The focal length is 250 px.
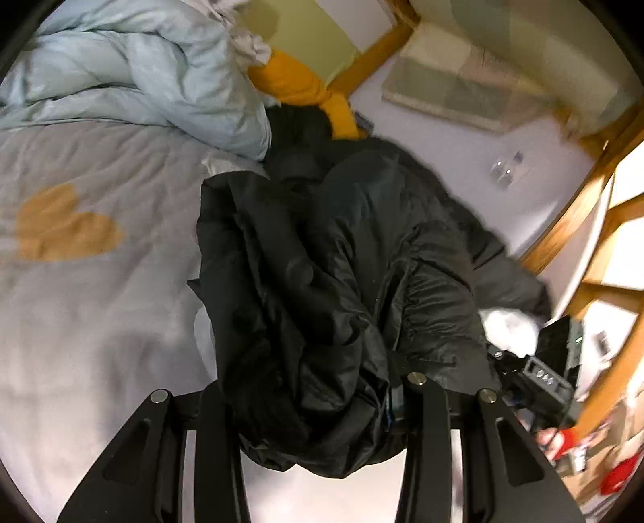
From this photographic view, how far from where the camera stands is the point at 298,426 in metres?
0.065

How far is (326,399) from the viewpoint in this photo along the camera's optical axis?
0.068m

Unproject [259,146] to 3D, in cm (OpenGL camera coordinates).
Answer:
(-14.5, 29.2, -52.8)

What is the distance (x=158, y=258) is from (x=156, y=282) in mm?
31

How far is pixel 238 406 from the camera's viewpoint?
65 millimetres

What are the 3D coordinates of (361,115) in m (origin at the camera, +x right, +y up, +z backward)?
(0.166, 0.611, -0.842)

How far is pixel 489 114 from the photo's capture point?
54.4 cm

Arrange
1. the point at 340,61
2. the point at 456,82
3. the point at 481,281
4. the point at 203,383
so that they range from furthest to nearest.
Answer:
1. the point at 340,61
2. the point at 456,82
3. the point at 481,281
4. the point at 203,383

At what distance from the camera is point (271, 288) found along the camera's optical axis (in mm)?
88

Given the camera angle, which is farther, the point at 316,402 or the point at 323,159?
the point at 323,159

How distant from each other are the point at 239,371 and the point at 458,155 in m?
0.919

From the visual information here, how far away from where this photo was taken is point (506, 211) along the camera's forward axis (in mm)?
621

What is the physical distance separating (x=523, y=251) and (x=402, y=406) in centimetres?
81.9

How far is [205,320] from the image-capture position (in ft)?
0.653

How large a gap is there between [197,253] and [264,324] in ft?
0.675

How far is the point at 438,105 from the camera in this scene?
2.085 ft

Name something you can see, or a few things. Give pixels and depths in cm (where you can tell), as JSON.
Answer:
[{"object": "bed sheet", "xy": [93, 322]}, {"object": "orange garment", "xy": [301, 88], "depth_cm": 62.4}]

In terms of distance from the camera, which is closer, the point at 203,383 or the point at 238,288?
the point at 238,288
